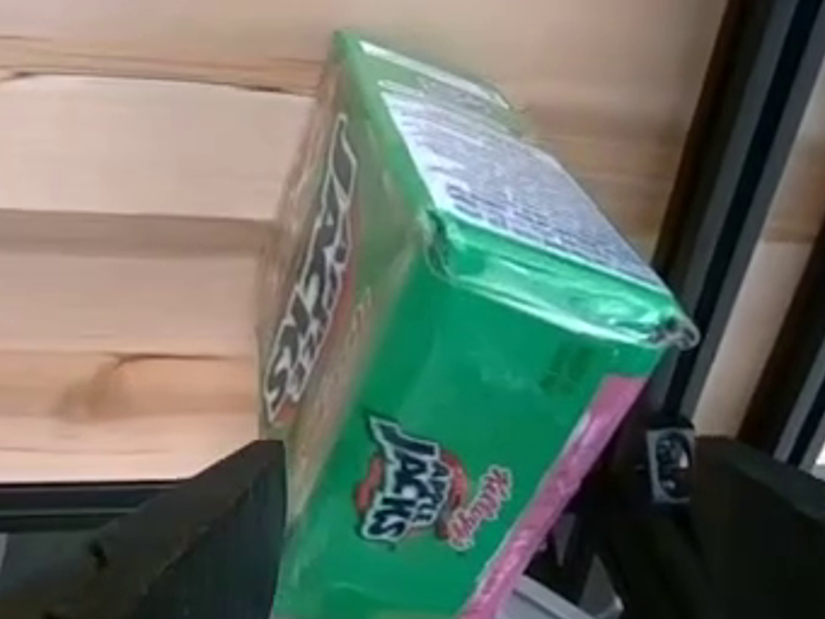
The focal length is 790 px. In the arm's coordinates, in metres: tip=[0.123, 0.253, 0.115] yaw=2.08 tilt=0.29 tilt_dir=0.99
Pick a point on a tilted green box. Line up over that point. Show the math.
Tilted green box: at (446, 359)
Going straight down, the gripper lands at: (485, 418)
Offset right in the picture ~ -0.006 m
Offset up in the picture ~ 0.010 m
Picture right, in the arm's axes = (cos(yaw), sin(yaw)) = (cos(2.08), sin(2.08)) = (-0.487, 0.873)
Picture up, in the arm's axes = (-sin(yaw), cos(yaw)) = (-0.873, -0.487)
Move = offset right * picture right + offset up * picture up = -0.006 * (-0.487, 0.873) + 0.010 * (-0.873, -0.487) = (-0.006, -0.010) m
New position = tip + move = (0.123, 0.253) + (-0.006, -0.010) = (0.117, 0.243) m
Distance to move = sqrt((-0.006)**2 + (-0.010)**2) = 0.012 m
Lined up before the move (within 0.02 m)? 0.012 < 0.02, so yes
